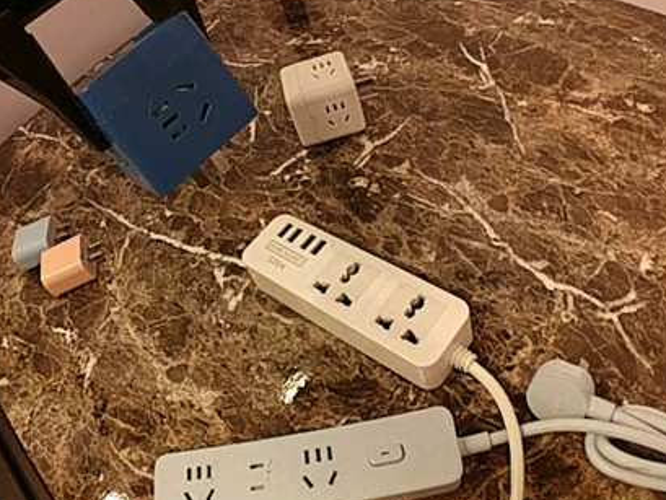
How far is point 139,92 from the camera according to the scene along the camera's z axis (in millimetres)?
214

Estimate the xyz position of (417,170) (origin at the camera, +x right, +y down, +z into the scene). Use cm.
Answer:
(6.7, -6.2, 43.3)

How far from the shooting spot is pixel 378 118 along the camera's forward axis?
0.483 m

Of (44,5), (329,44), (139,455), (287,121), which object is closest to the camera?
(44,5)

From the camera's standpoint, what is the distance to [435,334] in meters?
0.308

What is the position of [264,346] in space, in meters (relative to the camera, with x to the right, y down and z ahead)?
(-0.046, 0.064, 0.368)

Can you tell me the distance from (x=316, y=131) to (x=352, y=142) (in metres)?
0.033

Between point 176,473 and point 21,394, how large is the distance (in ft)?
0.604

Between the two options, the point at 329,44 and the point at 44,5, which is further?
the point at 329,44

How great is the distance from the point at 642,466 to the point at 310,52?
0.498 meters

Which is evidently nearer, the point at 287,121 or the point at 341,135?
the point at 341,135

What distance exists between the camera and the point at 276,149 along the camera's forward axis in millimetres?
488

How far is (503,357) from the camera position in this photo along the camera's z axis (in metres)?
0.324

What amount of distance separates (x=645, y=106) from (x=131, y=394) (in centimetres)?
47.1

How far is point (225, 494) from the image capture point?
28.1 centimetres

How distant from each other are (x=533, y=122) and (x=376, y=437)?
0.959 ft

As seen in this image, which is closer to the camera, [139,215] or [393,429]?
[393,429]

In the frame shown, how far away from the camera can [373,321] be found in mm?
324

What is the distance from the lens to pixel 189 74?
223 millimetres

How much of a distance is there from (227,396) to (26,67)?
9.34 inches

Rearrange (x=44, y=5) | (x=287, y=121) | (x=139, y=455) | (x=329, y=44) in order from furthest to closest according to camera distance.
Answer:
(x=329, y=44), (x=287, y=121), (x=139, y=455), (x=44, y=5)

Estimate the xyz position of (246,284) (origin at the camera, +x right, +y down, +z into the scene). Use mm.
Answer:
(-63, 25, 404)

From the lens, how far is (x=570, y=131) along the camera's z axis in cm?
42.1
